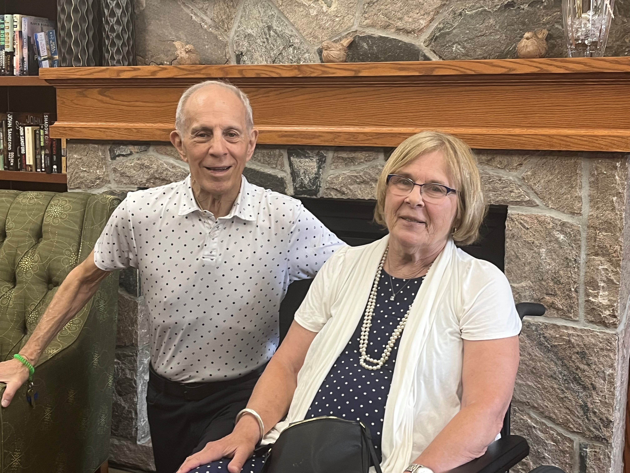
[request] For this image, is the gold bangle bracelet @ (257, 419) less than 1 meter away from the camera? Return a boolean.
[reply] False
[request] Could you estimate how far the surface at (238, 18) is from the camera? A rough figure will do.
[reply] I'd estimate 2.7 meters.
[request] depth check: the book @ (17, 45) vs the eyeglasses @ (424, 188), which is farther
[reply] It would be the book.
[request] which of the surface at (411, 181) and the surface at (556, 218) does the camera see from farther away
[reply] the surface at (556, 218)
